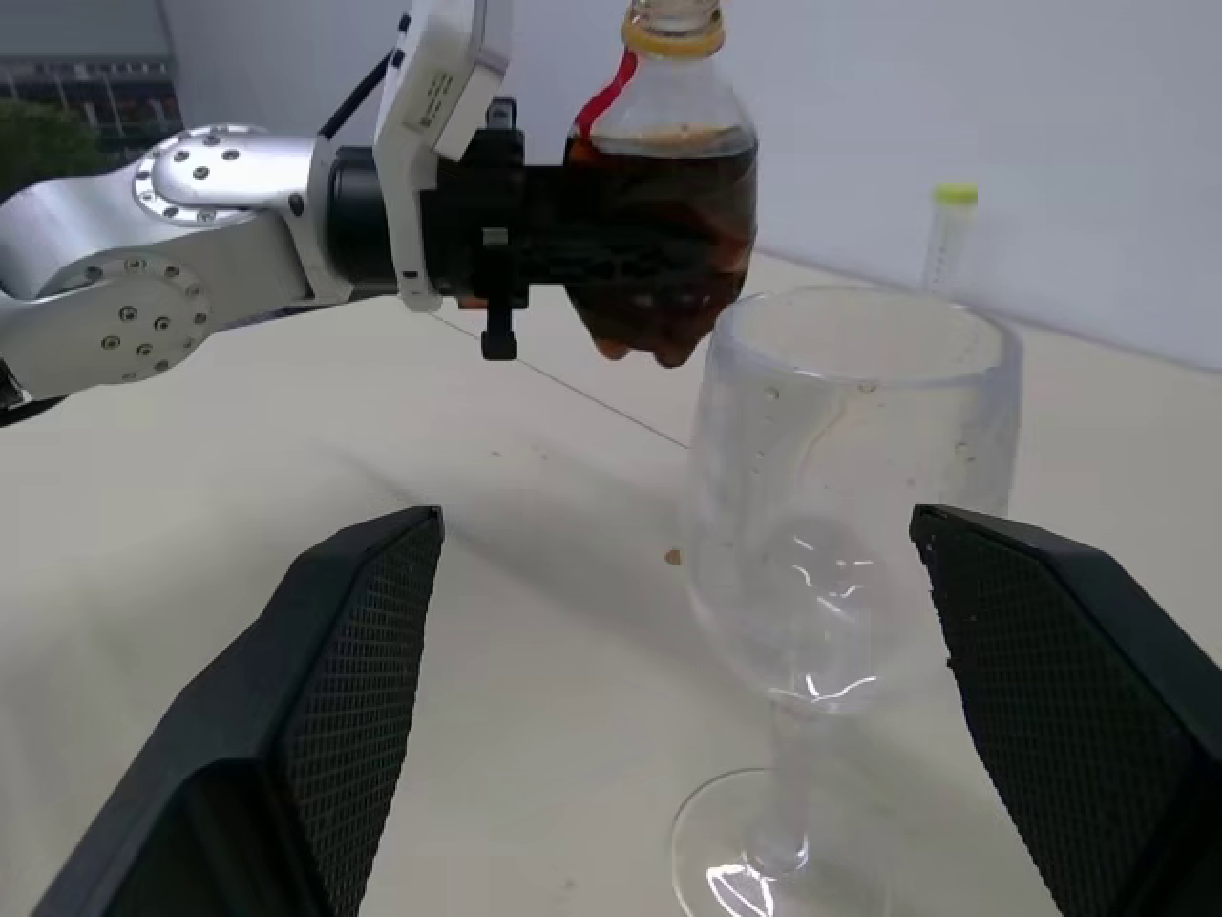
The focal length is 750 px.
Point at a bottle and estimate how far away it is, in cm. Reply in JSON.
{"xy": [669, 134], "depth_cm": 23.1}
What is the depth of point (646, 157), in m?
0.234
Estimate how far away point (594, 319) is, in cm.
27.8
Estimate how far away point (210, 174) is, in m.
0.252
